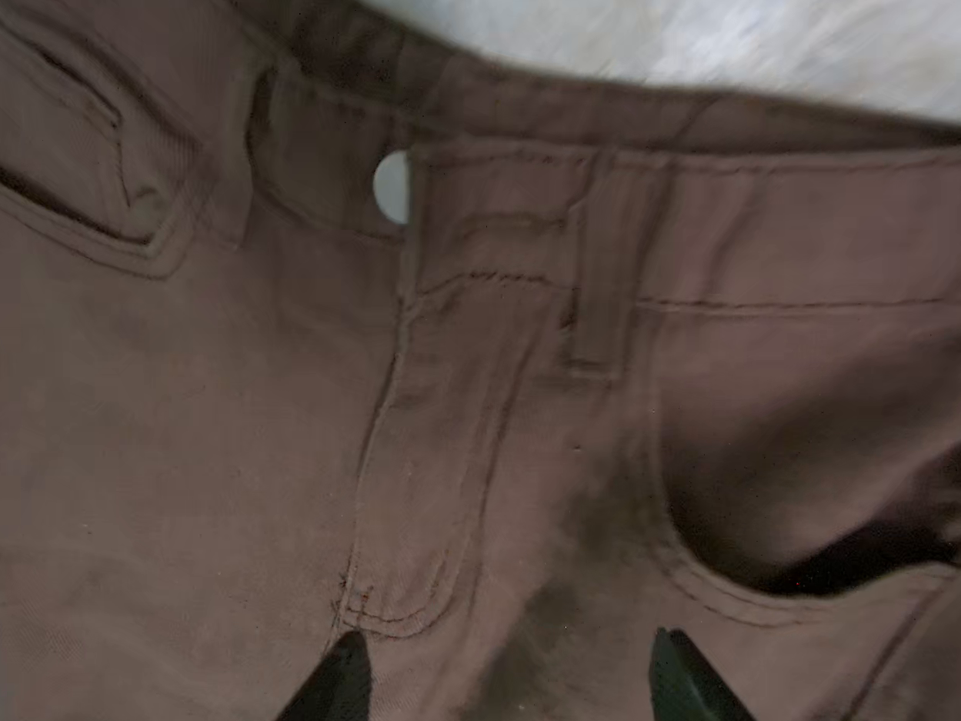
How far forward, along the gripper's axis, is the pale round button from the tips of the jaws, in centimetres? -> Around 9.5cm
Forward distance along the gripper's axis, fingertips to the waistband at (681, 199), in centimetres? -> Around 7.3cm
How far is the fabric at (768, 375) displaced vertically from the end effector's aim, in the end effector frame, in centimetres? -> 2.3cm up
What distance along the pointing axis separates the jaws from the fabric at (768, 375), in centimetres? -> Around 5.9cm
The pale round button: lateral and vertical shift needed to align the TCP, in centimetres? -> 3.1cm left, 6.6cm up
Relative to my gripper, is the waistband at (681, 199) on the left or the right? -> Right
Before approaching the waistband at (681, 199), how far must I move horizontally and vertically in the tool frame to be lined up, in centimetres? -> 4.5cm right, 6.3cm up
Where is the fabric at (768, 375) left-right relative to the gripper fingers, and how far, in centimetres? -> 7.0cm right
